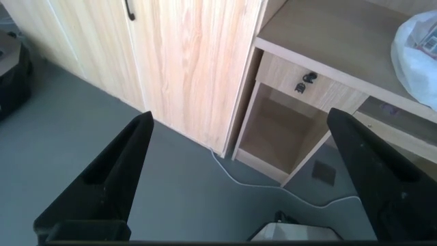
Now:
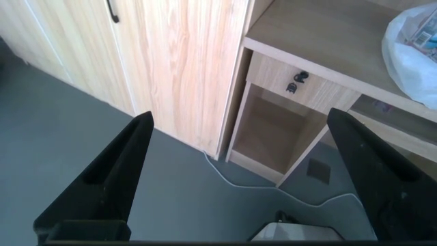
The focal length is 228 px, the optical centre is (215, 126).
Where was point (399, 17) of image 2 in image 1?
[409, 21]
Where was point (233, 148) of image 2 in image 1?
[240, 147]
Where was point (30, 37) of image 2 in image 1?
[49, 33]
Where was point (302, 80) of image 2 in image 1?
[311, 81]
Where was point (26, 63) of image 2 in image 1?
[43, 58]
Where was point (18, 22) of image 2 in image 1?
[38, 19]
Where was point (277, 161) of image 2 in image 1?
[283, 161]
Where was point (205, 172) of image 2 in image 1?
[212, 169]
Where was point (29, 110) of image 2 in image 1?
[45, 103]
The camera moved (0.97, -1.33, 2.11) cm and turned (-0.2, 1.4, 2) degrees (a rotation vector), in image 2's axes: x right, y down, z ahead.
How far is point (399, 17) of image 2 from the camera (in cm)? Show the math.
In image 1: (409, 21)
Lens distortion: small
Without the rotation = (409, 21) rotated by (0.2, -1.4, -2) degrees = (396, 16)
Disparity in x = 396 - 399 = -3 px, too small to triangulate
Estimated depth ≈ 55.4 cm
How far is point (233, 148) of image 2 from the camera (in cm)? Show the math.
In image 1: (240, 147)
Lens distortion: small
Without the rotation = (240, 147) rotated by (0.2, -1.4, -2) degrees = (235, 145)
Disparity in y = 145 - 148 = -3 px, too small to triangulate
Estimated depth ≈ 102.3 cm
